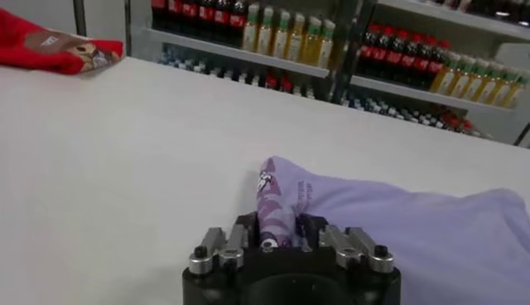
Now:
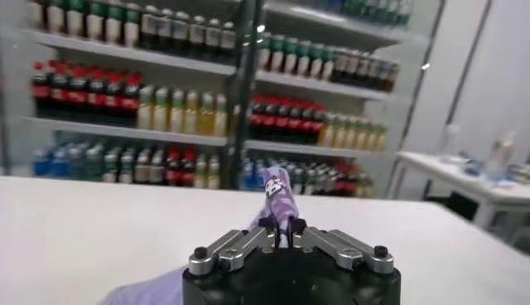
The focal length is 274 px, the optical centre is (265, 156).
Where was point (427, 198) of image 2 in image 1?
out of view
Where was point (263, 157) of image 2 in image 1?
[361, 97]
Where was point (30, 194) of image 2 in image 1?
[177, 81]
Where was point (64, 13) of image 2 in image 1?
out of view
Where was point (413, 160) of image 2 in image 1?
out of view
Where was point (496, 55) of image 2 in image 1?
out of view
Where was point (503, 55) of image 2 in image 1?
out of view
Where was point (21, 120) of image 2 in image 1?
[142, 30]
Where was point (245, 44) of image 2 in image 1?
out of view
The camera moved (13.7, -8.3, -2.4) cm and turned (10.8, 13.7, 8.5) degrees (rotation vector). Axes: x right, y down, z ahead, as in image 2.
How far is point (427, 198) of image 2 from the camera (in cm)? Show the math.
In image 1: out of view, so can't triangulate
Estimated depth ≈ 267.0 cm
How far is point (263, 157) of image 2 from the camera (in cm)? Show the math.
In image 1: (361, 97)
Lens distortion: small
Without the rotation = (361, 97) rotated by (-10.8, -13.7, -8.5) degrees = (285, 143)
Shift in x = 285 - 263 = 22 px
Pixels from centre = 285 - 265 = 20 px
Depth = (focal length * move right - pixels from centre * move ahead) / shift = (274 * 13.7 - 20 * (-2.4)) / 22 = (3753.8 - (-48)) / 22 = 3801.8 / 22 = 172.8 cm
